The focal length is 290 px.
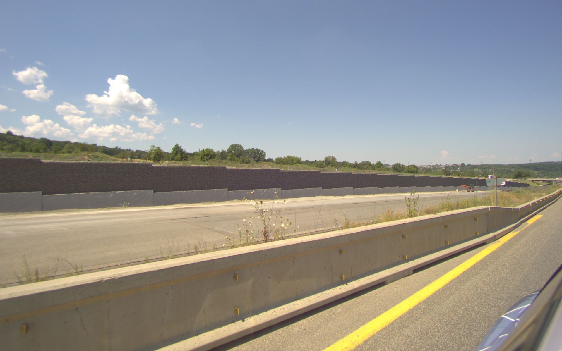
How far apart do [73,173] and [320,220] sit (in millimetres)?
24914

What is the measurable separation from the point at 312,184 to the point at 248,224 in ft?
113

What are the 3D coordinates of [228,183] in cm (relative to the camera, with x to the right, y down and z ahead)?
(-676, 149, 4060)

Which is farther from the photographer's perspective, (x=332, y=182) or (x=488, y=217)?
(x=332, y=182)

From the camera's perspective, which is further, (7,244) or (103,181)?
(103,181)

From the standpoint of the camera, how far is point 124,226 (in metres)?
17.6

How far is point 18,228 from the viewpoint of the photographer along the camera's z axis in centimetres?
1694

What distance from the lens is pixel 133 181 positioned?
32.5 meters

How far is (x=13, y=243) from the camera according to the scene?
1284 centimetres

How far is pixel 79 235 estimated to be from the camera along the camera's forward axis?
582 inches

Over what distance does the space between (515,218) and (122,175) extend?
109ft

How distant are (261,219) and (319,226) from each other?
4.84 meters

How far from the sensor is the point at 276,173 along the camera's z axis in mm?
46320

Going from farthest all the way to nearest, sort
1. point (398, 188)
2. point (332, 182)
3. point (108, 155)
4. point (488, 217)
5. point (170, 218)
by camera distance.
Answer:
point (108, 155) → point (398, 188) → point (332, 182) → point (170, 218) → point (488, 217)

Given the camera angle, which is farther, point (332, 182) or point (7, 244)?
point (332, 182)

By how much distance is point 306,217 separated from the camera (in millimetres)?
22278

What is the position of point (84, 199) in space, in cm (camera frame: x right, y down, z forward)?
(-1941, 268, 2919)

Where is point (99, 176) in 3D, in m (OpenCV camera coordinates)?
(-18.57, 0.44, 30.31)

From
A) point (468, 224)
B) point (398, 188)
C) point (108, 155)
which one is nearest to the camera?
point (468, 224)

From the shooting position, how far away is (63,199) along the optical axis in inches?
1105

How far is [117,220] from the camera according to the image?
2035 centimetres

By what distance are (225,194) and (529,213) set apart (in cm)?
3368

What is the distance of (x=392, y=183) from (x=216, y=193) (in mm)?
47970
